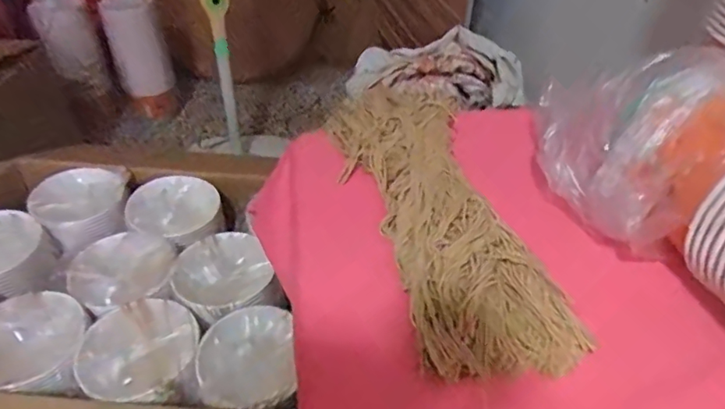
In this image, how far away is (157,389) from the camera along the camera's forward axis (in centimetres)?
71.5

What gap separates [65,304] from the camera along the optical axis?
796 millimetres

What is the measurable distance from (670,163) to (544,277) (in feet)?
0.45

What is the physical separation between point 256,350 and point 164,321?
157 mm

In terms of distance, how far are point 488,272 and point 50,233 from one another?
81.6cm

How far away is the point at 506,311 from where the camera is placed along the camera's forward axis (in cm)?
40.3

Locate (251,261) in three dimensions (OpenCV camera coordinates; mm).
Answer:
(-185, 95, 891)

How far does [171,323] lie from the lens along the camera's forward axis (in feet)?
2.57

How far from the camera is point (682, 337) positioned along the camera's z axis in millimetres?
443

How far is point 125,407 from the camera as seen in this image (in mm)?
706

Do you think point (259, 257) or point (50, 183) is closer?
point (259, 257)

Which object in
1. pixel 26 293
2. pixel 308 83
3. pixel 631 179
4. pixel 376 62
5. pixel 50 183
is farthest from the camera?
pixel 308 83

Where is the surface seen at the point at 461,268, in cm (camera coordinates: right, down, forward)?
(7.6, 4.9, 41.5)

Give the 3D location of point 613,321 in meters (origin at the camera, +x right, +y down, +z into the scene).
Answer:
(0.215, 0.100, 0.458)

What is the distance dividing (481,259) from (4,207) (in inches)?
36.31

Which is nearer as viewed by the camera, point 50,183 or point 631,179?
point 631,179

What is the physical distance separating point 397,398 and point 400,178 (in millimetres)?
208

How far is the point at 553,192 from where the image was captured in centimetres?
52.1

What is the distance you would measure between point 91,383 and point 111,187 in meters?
0.42

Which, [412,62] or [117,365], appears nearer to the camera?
[117,365]

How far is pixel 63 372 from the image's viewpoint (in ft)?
2.38

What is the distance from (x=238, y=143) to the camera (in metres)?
1.93

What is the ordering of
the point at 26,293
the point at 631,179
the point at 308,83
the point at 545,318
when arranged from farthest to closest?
the point at 308,83
the point at 26,293
the point at 631,179
the point at 545,318
